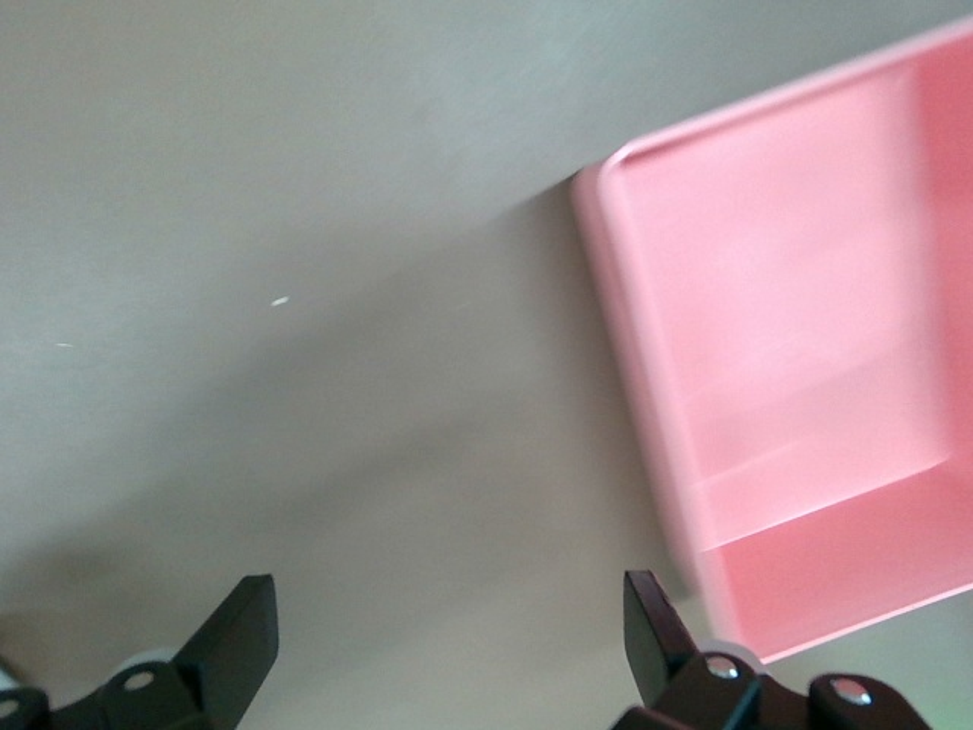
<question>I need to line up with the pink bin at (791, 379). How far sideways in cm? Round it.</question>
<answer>23 cm to the right</answer>
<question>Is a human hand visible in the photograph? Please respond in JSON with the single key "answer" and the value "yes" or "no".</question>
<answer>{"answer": "no"}</answer>
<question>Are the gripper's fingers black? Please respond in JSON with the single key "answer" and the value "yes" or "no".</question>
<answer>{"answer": "yes"}</answer>
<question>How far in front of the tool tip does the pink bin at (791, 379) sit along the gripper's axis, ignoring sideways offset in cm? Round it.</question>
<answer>about 26 cm</answer>
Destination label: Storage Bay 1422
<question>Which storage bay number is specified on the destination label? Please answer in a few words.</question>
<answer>Storage Bay 1422</answer>
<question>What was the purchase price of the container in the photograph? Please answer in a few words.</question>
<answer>The photograph cannot show that.</answer>
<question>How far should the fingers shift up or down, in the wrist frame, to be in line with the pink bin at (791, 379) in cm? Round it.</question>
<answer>2 cm up</answer>
